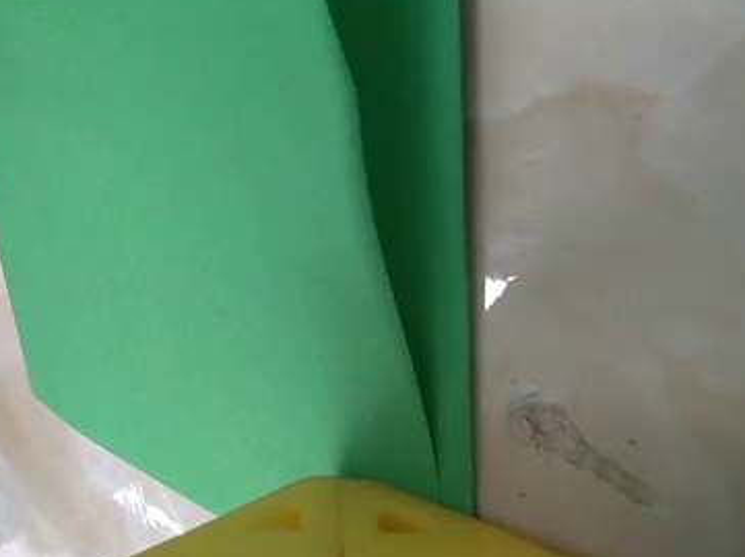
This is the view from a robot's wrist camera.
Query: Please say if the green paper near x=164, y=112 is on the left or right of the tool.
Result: left
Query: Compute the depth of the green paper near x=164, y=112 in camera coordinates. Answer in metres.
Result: approx. 0.09 m
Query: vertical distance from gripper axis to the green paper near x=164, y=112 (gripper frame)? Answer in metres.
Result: 0.04 m up
